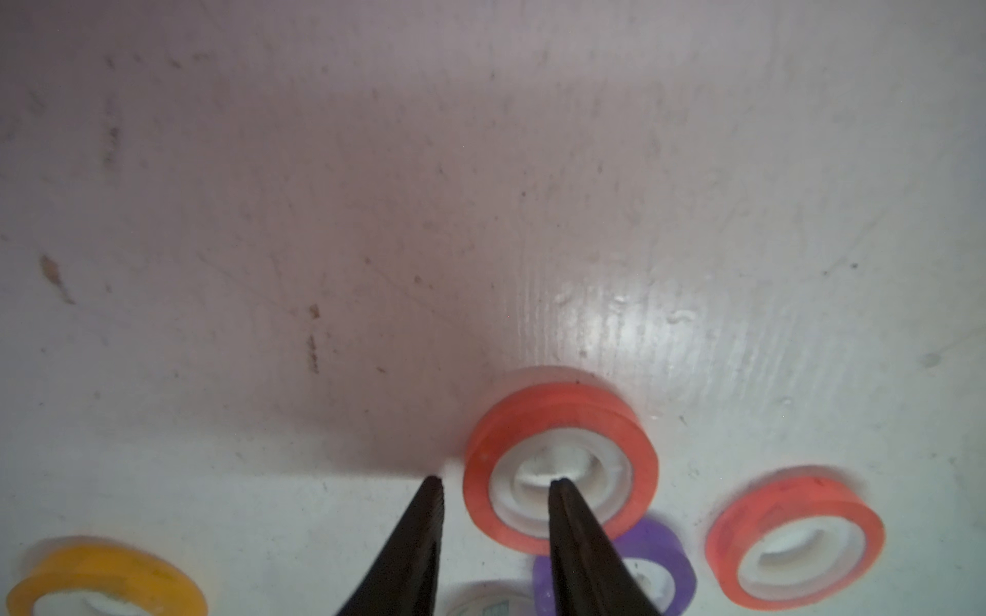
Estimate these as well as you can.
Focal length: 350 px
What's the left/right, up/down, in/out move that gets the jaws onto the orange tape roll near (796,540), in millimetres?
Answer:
102 right, then 30 down, then 7 forward
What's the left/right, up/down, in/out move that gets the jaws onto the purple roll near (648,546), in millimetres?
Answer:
50 right, then 26 down, then 3 forward
